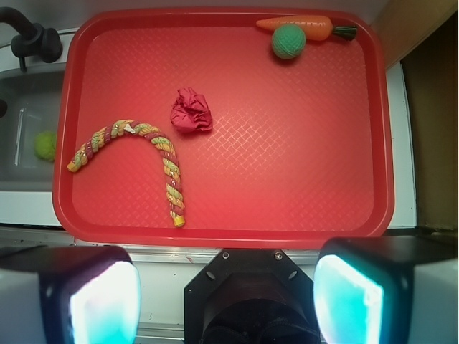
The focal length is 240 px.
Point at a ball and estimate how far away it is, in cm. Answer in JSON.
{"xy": [288, 41], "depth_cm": 28.3}
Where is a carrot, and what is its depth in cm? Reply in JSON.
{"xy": [305, 27], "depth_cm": 29.0}
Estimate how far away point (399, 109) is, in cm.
30.0
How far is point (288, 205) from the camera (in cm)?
28.8
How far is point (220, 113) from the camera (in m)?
0.300
